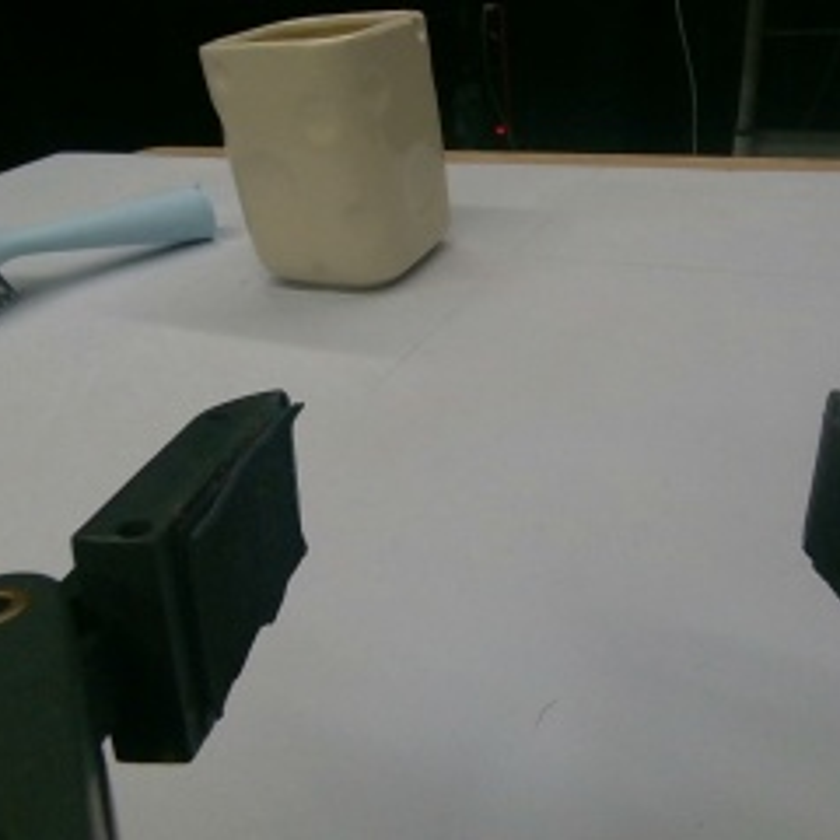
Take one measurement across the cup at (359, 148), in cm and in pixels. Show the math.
Real size ~ 9.2 cm
Edges: (234, 167), (438, 137)
Size in pixels = sqrt((438 - 234)**2 + (167 - 137)**2) = 206 px
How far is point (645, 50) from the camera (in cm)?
162.3
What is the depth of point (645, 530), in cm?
20.5
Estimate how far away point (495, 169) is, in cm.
50.6
